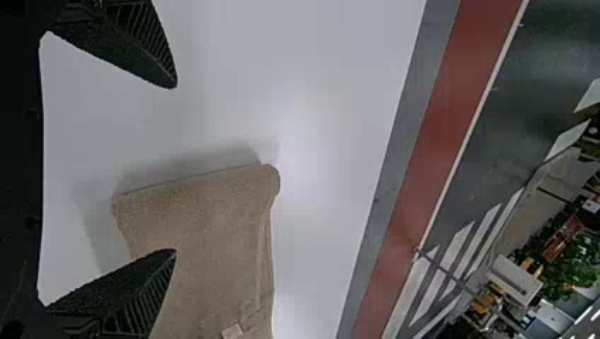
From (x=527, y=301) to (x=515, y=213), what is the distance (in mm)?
1863

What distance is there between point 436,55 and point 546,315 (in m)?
10.185

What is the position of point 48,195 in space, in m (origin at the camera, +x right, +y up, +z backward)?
(-0.212, -0.023, -0.256)

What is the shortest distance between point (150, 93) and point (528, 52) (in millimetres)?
3477

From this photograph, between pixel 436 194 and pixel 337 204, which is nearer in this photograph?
pixel 337 204

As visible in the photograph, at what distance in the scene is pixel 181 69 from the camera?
27.2 centimetres

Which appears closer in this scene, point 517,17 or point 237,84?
point 237,84

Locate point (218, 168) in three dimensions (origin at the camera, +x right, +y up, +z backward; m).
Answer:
(-0.092, 0.000, -0.346)

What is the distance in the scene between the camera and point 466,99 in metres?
2.435

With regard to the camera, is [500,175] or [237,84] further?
[500,175]

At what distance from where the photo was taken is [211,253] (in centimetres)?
36.3

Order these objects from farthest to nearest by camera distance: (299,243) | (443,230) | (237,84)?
(443,230) > (299,243) > (237,84)

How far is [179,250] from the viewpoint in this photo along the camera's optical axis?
331 mm

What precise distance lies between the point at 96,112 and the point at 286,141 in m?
0.205

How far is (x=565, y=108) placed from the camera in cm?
453.5

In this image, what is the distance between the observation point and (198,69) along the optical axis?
0.920 ft

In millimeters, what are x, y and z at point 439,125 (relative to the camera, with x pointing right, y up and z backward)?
(1080, 337, -2369)

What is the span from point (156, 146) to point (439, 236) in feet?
13.227

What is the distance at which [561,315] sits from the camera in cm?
839.7

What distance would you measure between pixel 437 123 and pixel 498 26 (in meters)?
0.804

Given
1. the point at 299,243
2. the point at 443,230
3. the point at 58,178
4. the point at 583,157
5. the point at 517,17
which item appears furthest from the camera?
the point at 583,157

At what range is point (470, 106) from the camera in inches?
100.34

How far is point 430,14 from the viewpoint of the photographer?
1687 millimetres
